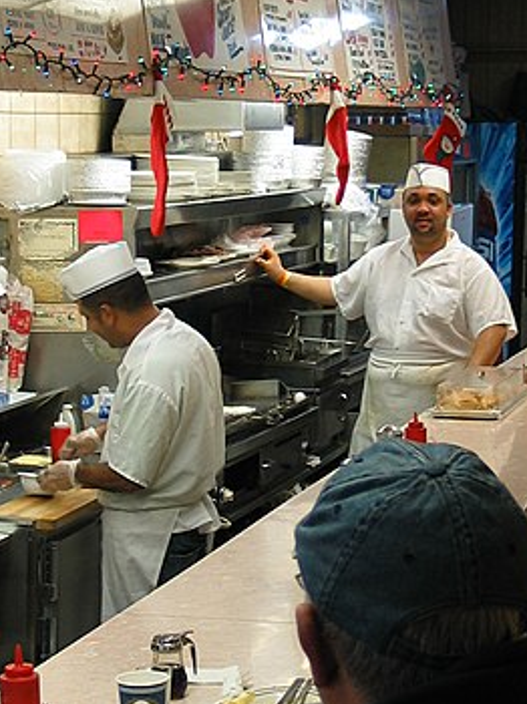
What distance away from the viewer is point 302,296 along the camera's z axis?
788cm

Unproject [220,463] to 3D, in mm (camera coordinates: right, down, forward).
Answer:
(-142, 366, 5500)

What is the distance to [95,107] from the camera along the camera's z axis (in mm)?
7147

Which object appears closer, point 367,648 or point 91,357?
point 367,648

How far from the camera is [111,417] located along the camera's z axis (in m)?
5.35

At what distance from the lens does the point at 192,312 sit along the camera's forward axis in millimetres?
7637

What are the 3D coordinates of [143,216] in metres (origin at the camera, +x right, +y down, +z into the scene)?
(-0.44, -0.50, 6.13)

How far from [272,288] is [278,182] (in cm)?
57

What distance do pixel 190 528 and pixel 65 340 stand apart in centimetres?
96

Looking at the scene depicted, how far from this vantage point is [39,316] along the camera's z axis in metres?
6.04

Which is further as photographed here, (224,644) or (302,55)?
(302,55)

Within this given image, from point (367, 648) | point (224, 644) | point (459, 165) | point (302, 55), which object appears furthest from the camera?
point (459, 165)

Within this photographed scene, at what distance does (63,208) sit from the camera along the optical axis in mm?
6047

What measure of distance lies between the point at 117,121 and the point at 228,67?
4.05ft

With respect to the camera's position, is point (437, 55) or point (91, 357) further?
point (437, 55)

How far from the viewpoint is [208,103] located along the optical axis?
23.8 ft

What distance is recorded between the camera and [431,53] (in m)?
8.74

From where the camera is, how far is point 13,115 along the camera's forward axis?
20.9 ft

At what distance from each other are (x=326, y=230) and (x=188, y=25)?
2.91 metres

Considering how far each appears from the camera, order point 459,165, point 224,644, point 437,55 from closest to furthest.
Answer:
point 224,644
point 437,55
point 459,165

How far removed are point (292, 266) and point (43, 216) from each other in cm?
247

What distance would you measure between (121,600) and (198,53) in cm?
192

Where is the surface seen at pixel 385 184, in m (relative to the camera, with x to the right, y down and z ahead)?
(0.74, -1.02, 10.04)
